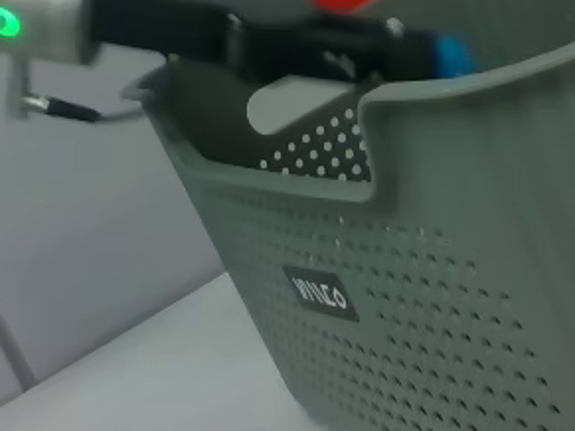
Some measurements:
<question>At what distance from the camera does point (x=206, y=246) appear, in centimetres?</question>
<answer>93.0 cm</answer>
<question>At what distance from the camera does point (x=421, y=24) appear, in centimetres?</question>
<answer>69.6 cm</answer>
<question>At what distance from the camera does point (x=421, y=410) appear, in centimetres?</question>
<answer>47.5 cm</answer>
